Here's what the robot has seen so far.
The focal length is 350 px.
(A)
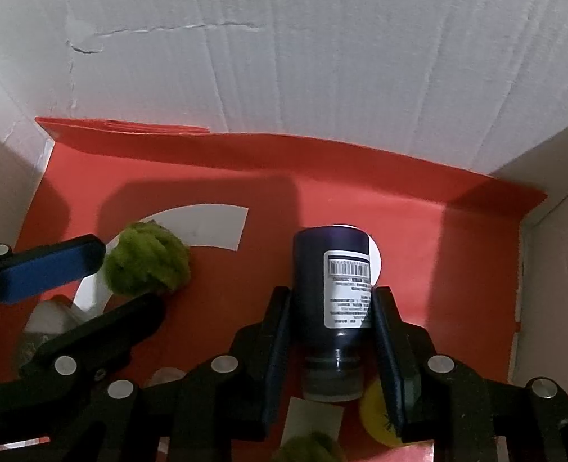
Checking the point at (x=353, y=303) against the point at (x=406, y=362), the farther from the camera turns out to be the point at (x=353, y=303).
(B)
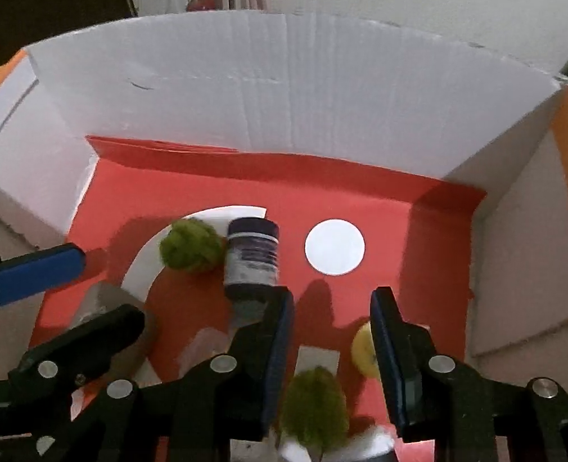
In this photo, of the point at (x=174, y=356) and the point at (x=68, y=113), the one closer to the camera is the point at (x=174, y=356).
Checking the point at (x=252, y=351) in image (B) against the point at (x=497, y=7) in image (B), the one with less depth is the point at (x=252, y=351) in image (B).
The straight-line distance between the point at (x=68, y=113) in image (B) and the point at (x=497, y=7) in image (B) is 125.5 cm.
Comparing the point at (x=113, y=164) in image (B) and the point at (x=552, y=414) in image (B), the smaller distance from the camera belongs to the point at (x=552, y=414) in image (B).
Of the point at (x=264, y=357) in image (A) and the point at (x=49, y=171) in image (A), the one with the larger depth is the point at (x=49, y=171) in image (A).
